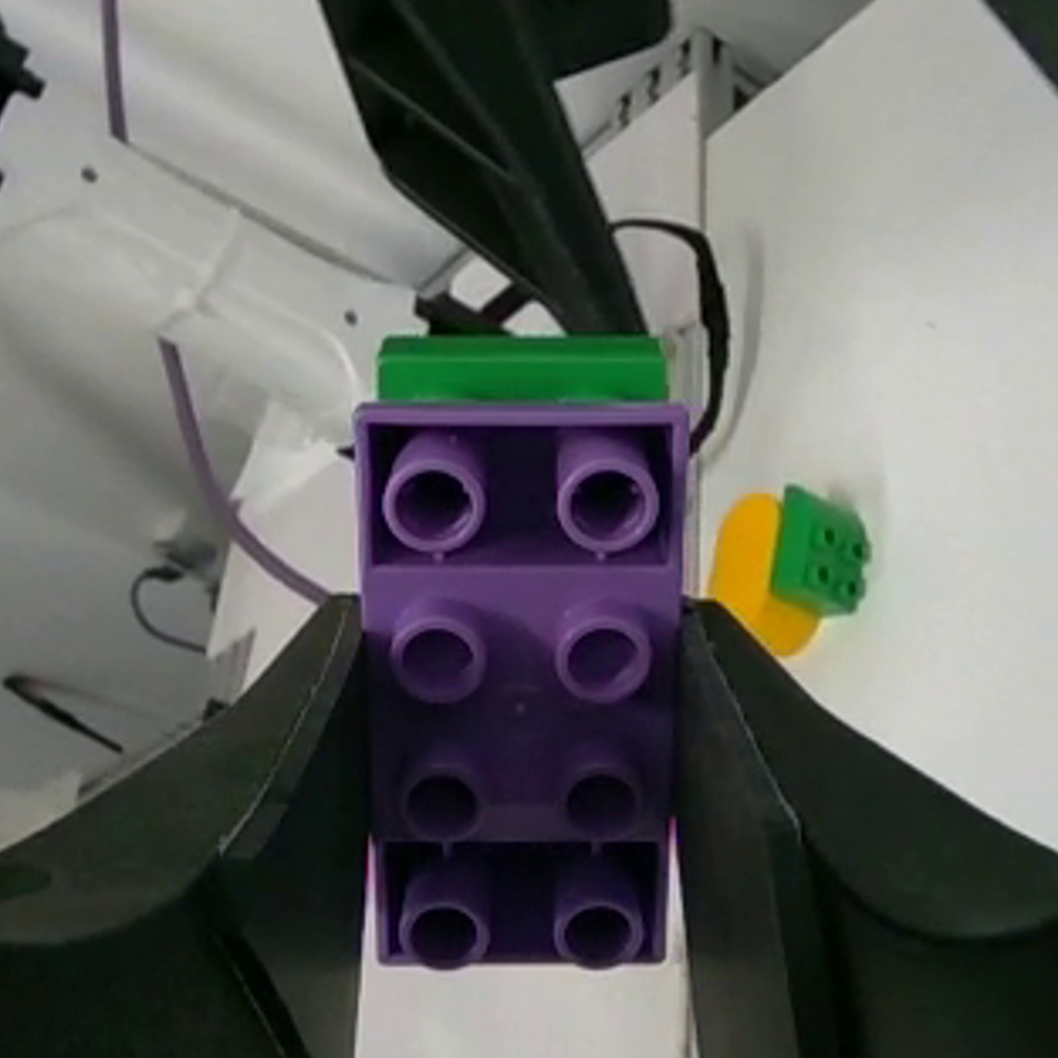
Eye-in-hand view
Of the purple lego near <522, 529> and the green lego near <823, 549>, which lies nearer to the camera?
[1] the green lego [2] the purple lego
[2] the purple lego
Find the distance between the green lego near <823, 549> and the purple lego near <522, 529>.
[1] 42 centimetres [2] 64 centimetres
[1] 42 centimetres
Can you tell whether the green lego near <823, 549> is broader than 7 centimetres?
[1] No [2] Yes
[1] No
